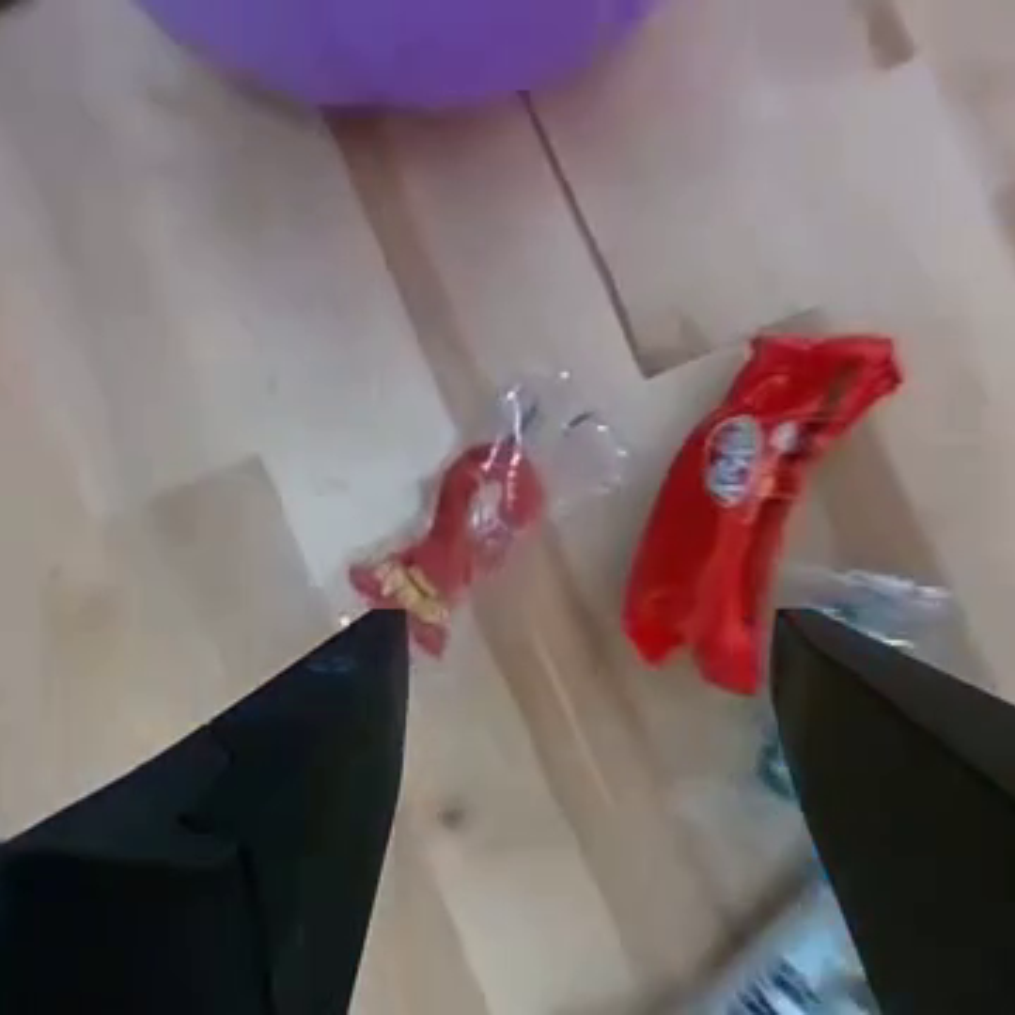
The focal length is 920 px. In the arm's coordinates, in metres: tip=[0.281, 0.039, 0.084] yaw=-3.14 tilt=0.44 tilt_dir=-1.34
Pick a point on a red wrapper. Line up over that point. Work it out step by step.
Red wrapper: pixel (807, 384)
Where the gripper would land: (620, 614)
Offset right in the image ≈ 0.039 m
Offset up in the image ≈ 0.049 m
Image right, in the arm's axes = (cos(yaw), sin(yaw)) = (cos(-3.14), sin(-3.14)) = (-1.000, -0.002)
Image up, in the arm's axes = (-sin(yaw), cos(yaw)) = (0.002, -1.000)
Move = offset right × image right + offset up × image up = 0.039 × (-1.000, -0.002) + 0.049 × (0.002, -1.000) = (-0.039, -0.049) m
New position = tip + move = (0.281, 0.039) + (-0.039, -0.049) = (0.242, -0.010) m
Distance to move = √((-0.039)² + (-0.049)²) = 0.063 m
Lined up to begin with (within 0.02 m)? 0.063 ≥ 0.02, so no
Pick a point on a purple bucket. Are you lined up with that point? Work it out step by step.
Purple bucket: pixel (421, 54)
Where the gripper would land: (620, 614)
Offset right in the image ≈ -0.035 m
Offset up in the image ≈ 0.102 m
Image right, in the arm's axes = (cos(yaw), sin(yaw)) = (cos(-3.14), sin(-3.14)) = (-1.000, -0.002)
Image up, in the arm's axes = (-sin(yaw), cos(yaw)) = (0.002, -1.000)
Move = offset right × image right + offset up × image up = -0.035 × (-1.000, -0.002) + 0.102 × (0.002, -1.000) = (0.035, -0.102) m
New position = tip + move = (0.281, 0.039) + (0.035, -0.102) = (0.316, -0.063) m
Distance to move = √(0.035² + (-0.102)²) = 0.108 m
Lined up (within 0.02 m)? 0.108 ≥ 0.02, so no
